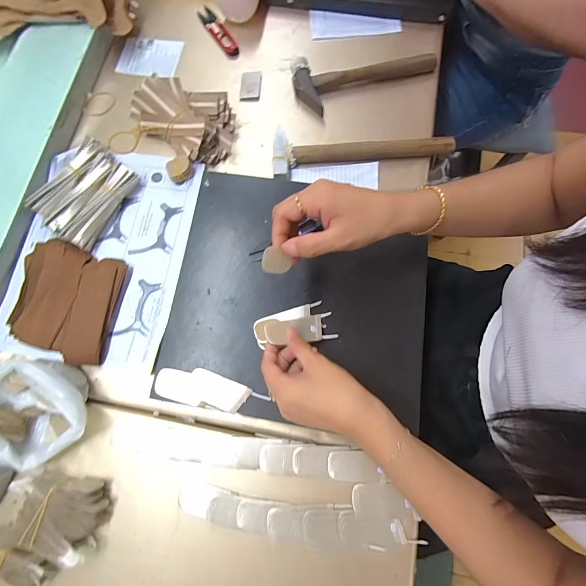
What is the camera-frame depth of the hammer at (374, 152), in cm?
45.5
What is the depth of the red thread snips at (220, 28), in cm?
52.9
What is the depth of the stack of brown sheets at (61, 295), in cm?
40.8
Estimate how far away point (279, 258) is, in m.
0.295
